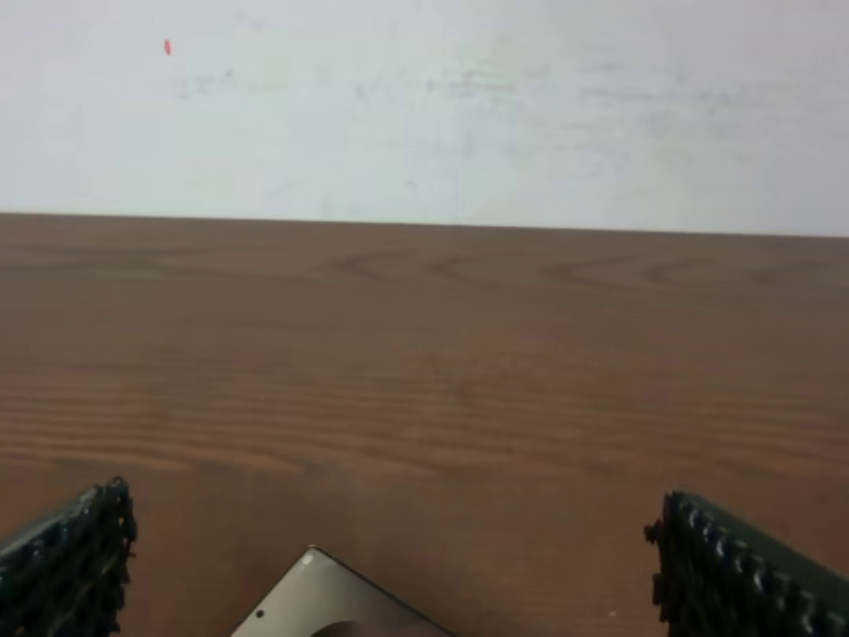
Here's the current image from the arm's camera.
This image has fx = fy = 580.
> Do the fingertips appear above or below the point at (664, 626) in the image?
above
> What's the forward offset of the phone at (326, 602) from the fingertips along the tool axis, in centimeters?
9.6
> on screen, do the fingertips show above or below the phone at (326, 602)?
above
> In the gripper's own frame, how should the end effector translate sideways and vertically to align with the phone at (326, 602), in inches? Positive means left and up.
(+1.4, -5.7)
